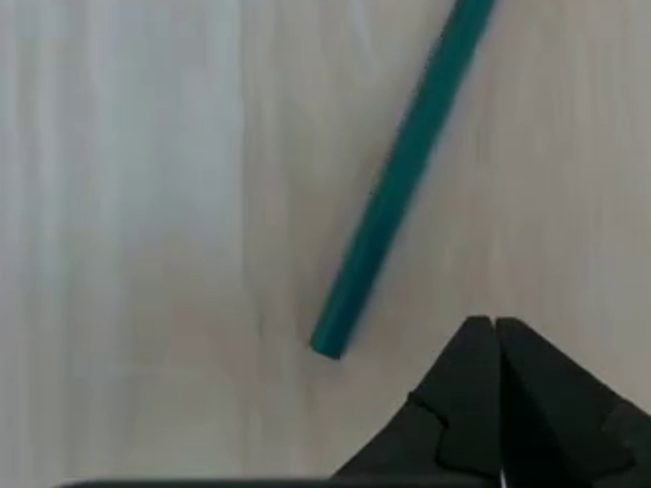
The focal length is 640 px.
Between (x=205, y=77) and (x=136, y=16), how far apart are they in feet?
0.050

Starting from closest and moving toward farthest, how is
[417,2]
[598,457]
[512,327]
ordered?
[598,457] → [512,327] → [417,2]

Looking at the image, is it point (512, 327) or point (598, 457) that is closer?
point (598, 457)

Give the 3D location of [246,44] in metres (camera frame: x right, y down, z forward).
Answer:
(-0.014, -0.036, 0.120)

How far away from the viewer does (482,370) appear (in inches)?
3.20

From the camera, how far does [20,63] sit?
11.9cm

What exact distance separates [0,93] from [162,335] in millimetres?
50

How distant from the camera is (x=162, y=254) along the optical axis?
0.403 ft

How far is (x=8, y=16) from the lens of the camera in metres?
0.119

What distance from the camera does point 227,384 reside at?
0.125 metres

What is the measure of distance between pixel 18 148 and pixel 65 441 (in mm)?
53

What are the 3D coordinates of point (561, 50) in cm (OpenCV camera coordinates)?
(4.8, -3.9, 12.2)

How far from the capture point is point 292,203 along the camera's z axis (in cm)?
12.3

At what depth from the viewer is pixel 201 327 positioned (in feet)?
0.407

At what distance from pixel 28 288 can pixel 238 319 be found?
3.6cm

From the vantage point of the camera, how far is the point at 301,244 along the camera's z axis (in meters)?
0.124

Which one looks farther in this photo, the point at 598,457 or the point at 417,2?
the point at 417,2

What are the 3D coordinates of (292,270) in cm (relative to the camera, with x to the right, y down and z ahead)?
(-0.6, 0.5, 12.4)

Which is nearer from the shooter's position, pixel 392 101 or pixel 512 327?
pixel 512 327

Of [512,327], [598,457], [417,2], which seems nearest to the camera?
[598,457]

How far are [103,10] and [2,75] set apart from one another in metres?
0.020

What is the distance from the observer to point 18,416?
124mm

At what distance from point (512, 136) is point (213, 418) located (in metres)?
0.079
